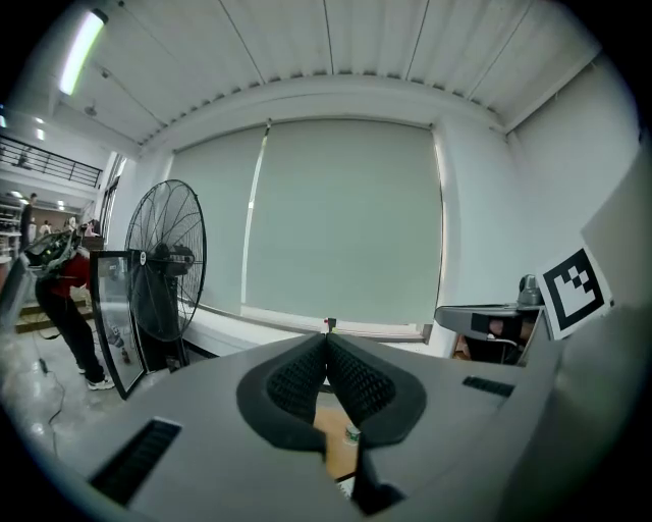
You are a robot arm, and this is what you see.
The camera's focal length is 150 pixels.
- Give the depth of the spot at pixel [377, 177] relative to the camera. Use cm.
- 141.1cm
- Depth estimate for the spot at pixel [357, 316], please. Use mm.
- 1420mm
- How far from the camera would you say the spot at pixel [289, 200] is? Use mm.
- 1501mm
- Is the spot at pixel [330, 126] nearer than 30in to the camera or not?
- no
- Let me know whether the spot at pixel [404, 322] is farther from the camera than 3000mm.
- no
